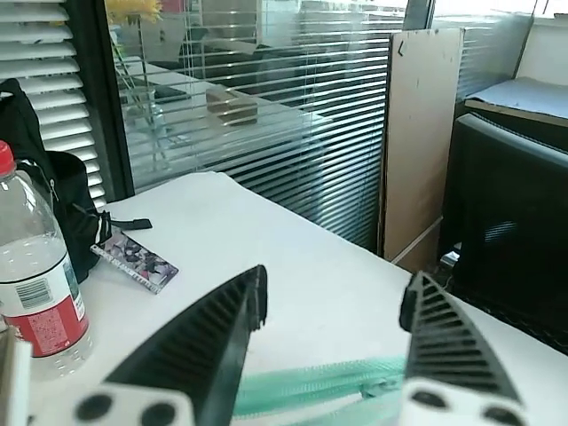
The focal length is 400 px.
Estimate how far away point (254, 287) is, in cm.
11.9
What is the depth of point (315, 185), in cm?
108.2
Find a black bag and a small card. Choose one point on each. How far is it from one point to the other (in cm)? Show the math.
Black bag: at (53, 196), depth ≈ 40.1 cm
Small card: at (138, 257), depth ≈ 49.0 cm
Offset across the image ≈ 8.7 cm
Depth offset = 49.0 - 40.1 = 8.9 cm
Total distance = √(offset across the image² + depth offset²) = √(8.7² + 8.9²) = 12.4 cm
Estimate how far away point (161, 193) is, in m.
0.69
